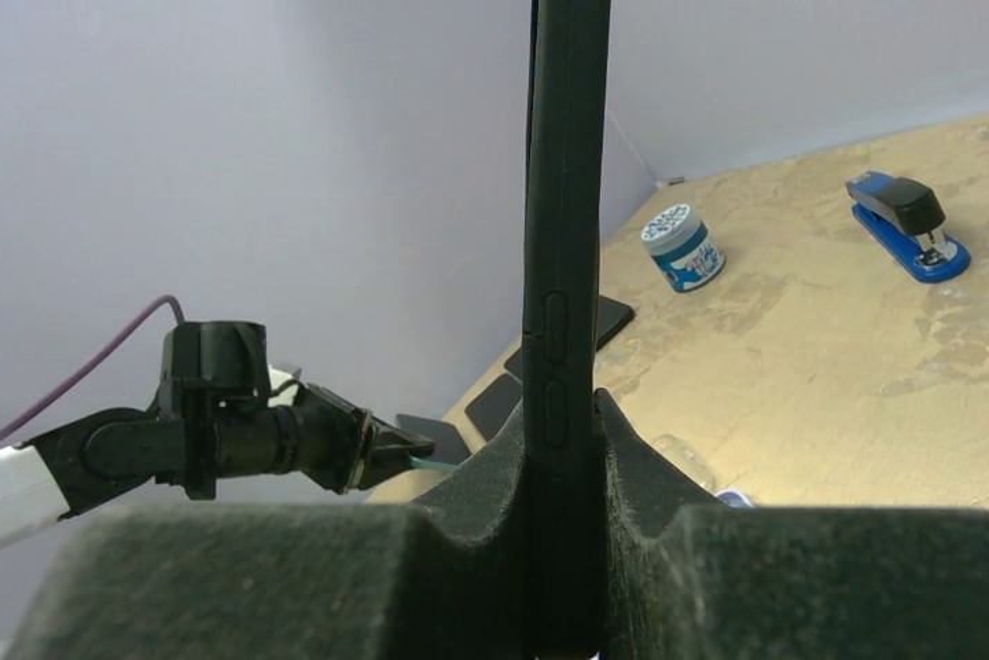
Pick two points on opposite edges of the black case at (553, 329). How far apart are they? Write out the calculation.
Actual span ~ 1.2 cm
Edges: (522, 329), (595, 330)
Span in the image = sqrt((595 - 522)**2 + (330 - 329)**2) = 73 px
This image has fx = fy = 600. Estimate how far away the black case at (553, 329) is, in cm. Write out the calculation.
Depth = focal length * actual span / span in the image = 600 * 1.2 / 73 = 9.9 cm
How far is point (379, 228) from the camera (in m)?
0.754
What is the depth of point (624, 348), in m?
0.618
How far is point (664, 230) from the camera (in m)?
0.601
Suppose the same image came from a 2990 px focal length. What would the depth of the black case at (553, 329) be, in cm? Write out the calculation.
Depth = focal length * actual span / span in the image = 2990 * 1.2 / 73 = 49.2 cm
